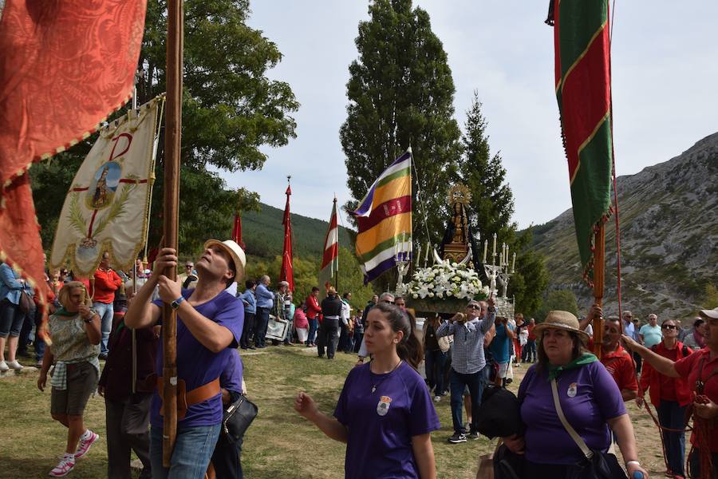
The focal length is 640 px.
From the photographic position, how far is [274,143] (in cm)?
2172

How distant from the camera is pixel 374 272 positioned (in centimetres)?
1448

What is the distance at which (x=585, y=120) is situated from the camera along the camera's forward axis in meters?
5.22

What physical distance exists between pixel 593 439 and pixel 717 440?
5.40ft

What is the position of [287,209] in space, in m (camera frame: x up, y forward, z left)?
(1.06, 22.69, 2.53)

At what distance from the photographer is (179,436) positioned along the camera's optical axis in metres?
3.47

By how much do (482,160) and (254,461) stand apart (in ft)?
135

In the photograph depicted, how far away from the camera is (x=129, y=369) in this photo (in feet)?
18.8

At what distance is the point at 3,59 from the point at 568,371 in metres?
3.44

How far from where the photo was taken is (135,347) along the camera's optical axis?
17.0 feet

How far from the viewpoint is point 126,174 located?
4.63m

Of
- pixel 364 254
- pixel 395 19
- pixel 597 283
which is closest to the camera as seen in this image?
pixel 597 283

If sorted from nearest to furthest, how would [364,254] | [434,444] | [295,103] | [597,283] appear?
1. [597,283]
2. [434,444]
3. [364,254]
4. [295,103]

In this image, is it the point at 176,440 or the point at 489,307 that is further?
the point at 489,307

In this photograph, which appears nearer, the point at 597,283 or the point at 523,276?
the point at 597,283

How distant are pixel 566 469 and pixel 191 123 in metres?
17.1

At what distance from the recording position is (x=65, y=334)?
20.8 feet

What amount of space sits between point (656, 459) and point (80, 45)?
29.9 ft

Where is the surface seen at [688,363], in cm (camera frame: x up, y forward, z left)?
(-101, 521, -268)

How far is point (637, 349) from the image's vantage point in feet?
16.7

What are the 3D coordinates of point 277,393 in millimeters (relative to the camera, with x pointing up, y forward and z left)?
(-2843, 11781, 1506)

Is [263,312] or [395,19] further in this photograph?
[395,19]

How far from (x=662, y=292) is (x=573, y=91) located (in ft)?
235
